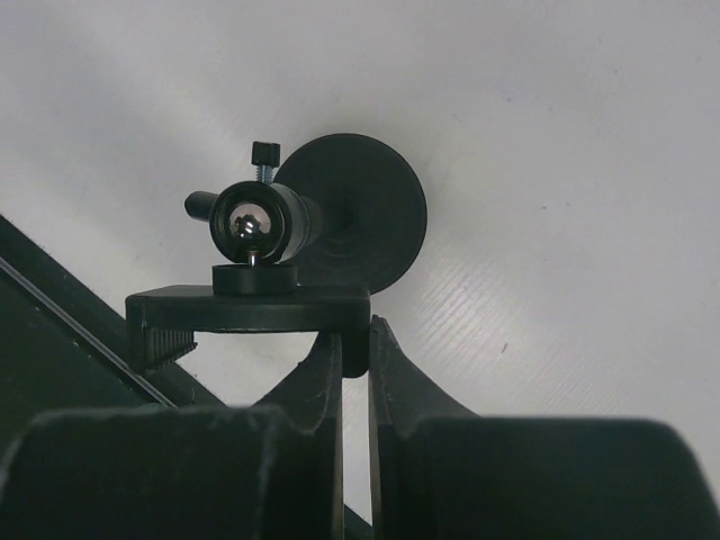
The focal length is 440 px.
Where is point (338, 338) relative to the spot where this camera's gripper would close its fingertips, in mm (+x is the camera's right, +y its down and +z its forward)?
(-5, 0, -25)

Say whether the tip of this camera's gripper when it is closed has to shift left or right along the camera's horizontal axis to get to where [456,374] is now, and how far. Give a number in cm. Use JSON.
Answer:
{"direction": "right", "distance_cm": 7.0}

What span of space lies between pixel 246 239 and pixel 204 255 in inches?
7.75

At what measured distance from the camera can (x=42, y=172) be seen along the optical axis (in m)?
0.33

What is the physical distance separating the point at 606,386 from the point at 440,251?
15.3 cm

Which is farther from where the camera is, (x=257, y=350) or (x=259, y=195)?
(x=257, y=350)

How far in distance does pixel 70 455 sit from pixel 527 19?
1.149ft

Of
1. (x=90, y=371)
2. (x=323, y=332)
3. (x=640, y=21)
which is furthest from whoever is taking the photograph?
(x=90, y=371)

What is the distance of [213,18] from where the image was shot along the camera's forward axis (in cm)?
31.1

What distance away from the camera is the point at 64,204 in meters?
0.33

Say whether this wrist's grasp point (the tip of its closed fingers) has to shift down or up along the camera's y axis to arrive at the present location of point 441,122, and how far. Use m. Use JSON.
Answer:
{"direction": "up", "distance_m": 0.125}

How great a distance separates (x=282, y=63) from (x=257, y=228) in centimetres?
21.5

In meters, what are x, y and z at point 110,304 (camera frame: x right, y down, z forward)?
(-0.192, 0.022, 0.333)

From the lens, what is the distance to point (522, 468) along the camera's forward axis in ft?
0.10

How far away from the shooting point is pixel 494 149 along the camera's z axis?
0.30m

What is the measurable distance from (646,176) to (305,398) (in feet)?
1.02

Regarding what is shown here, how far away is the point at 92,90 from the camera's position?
32.2 centimetres

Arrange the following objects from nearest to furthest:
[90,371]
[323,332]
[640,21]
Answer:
[323,332], [640,21], [90,371]

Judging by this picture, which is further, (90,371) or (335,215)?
(90,371)

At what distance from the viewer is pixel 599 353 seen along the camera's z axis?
30.8 cm

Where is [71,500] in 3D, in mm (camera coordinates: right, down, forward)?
(-20, 16, 30)

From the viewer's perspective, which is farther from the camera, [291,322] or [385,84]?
[385,84]

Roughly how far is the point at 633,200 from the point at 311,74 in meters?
0.24

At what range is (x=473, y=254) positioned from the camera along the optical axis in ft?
1.02

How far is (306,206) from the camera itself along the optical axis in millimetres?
176

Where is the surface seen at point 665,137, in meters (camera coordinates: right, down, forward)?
(0.206, -0.094, 0.294)

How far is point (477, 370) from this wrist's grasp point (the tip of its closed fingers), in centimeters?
19.3
